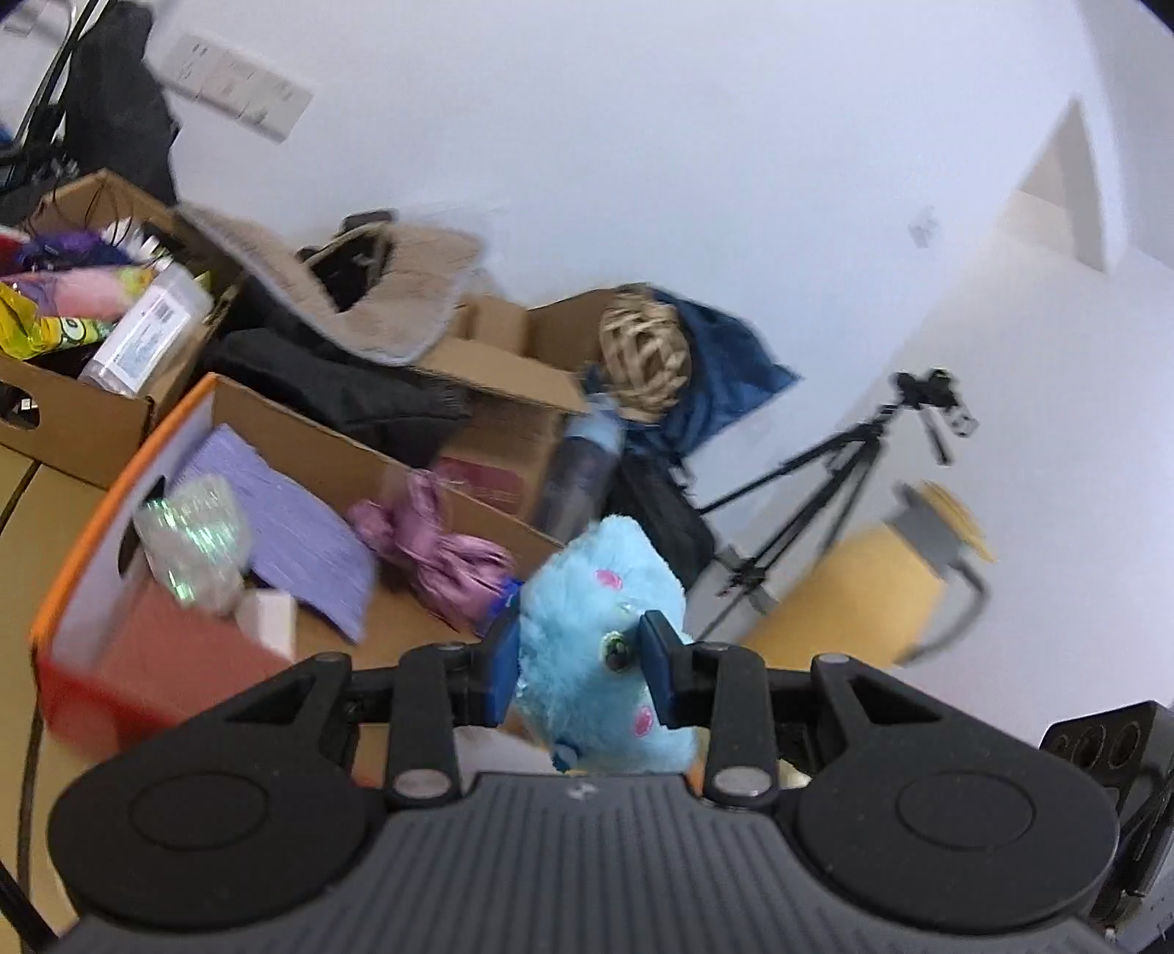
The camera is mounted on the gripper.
- For my lab report, what is the width of the woven rattan ball seen at (646, 352)?
A) 149 mm
B) 53 mm
C) 89 mm
D) 248 mm
- A
- Between the folded lilac cloth seen at (293, 505) and the tall yellow thermos jug seen at (872, 587), what's the distance?
A) 464 mm
B) 860 mm
- A
